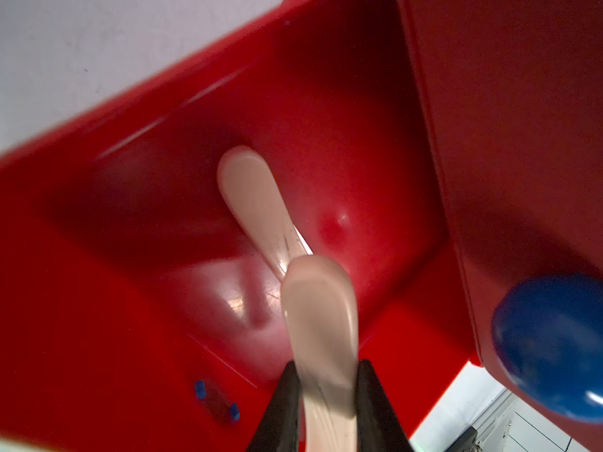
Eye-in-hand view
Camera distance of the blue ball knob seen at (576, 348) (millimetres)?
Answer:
52 millimetres
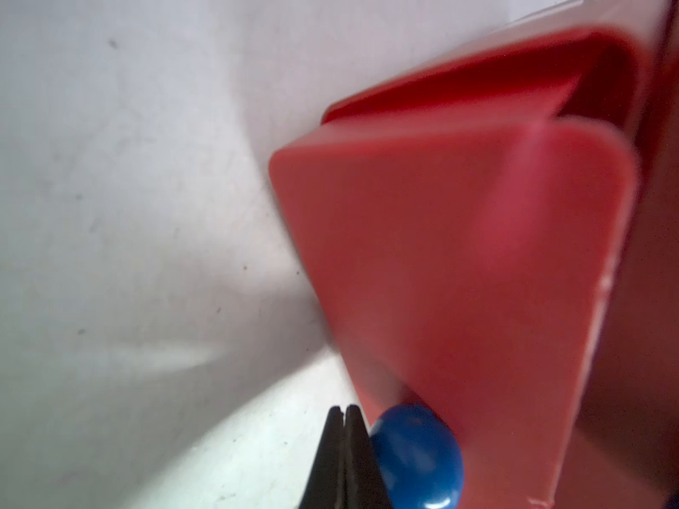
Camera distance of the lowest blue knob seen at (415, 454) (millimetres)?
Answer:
78 millimetres
